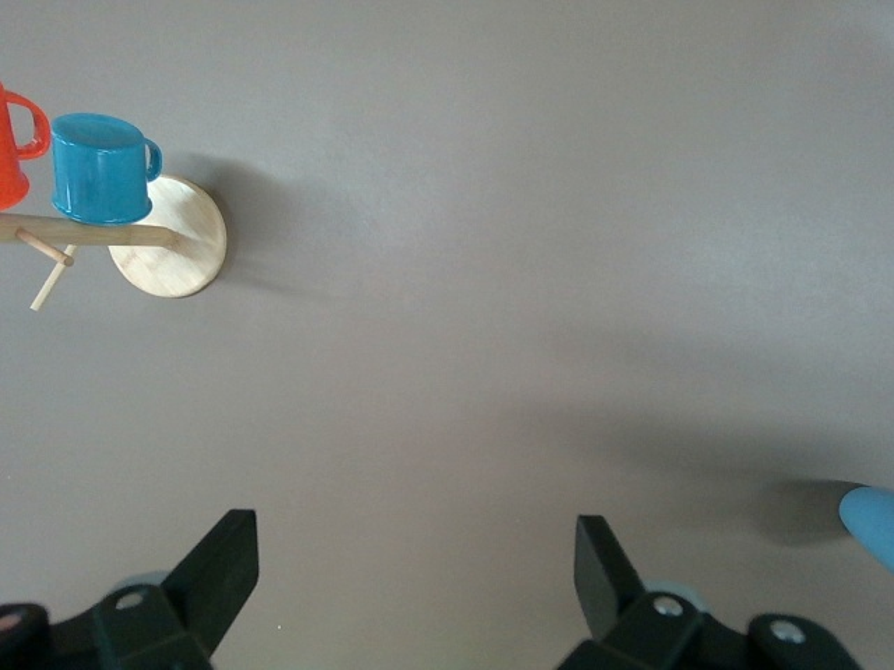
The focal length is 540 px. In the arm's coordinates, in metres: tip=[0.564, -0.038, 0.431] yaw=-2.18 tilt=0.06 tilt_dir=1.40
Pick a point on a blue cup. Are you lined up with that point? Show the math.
Blue cup: at (104, 170)
Spot straight below the gripper: (462, 353)
Offset right in the image ≈ -0.283 m
Offset up in the image ≈ 0.175 m
Image right, in the arm's axes = (cos(yaw), sin(yaw)) = (cos(-2.18), sin(-2.18)) = (-0.572, -0.820)
Image up, in the arm's axes = (-sin(yaw), cos(yaw)) = (0.820, -0.572)
Move = offset right * image right + offset up * image up = -0.283 * (-0.572, -0.820) + 0.175 * (0.820, -0.572) = (0.305, 0.132) m
New position = tip + move = (0.564, -0.038) + (0.305, 0.132) = (0.869, 0.094) m
Length of the move = sqrt(0.305^2 + 0.132^2) = 0.332 m
Lined up (within 0.02 m)? 0.332 >= 0.02, so no
